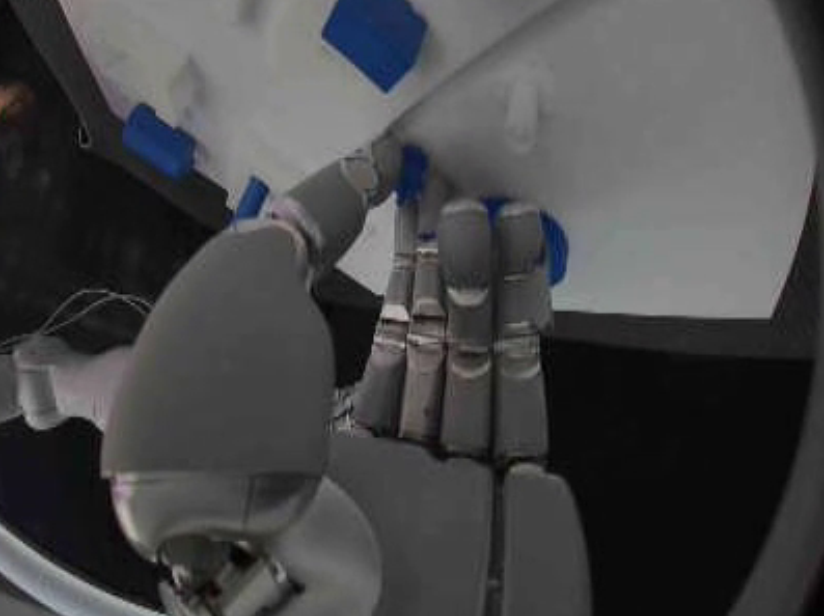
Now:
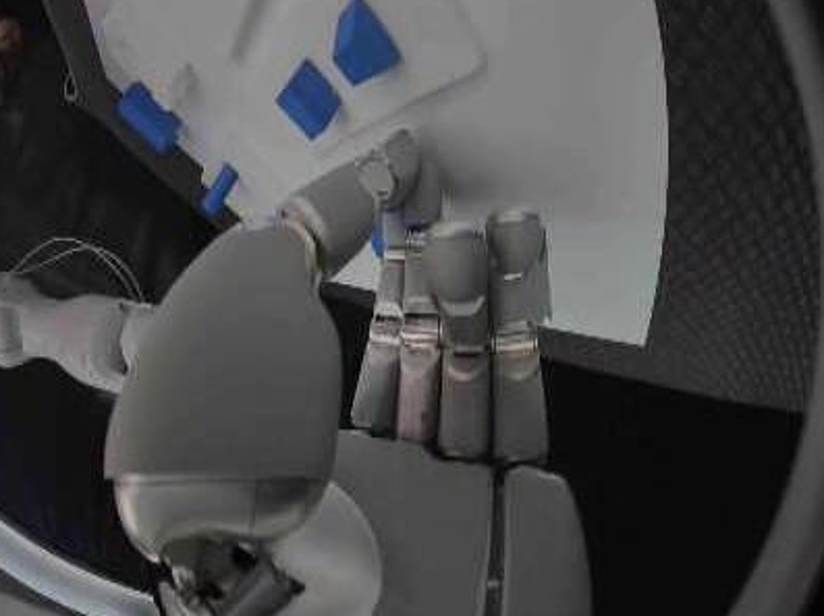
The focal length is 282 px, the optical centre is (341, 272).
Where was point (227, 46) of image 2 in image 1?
[234, 5]
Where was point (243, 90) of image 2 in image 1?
[264, 71]
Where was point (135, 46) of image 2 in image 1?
[128, 57]
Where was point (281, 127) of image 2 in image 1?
[319, 110]
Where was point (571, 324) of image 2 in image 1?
[689, 305]
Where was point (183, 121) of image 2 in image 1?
[195, 137]
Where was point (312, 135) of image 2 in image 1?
[381, 90]
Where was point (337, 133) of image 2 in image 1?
[407, 94]
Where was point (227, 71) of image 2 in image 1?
[239, 51]
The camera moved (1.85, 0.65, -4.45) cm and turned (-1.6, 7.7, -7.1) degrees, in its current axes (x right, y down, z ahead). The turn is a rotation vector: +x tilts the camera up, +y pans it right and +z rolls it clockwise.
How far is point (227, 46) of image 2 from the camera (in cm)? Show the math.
Same point in image 1: (234, 5)
Lens distortion: too large to triangulate
Estimated depth ≈ 11.7 cm
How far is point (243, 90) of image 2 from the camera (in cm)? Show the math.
Same point in image 1: (264, 71)
Lens distortion: too large to triangulate
Estimated depth ≈ 15.2 cm
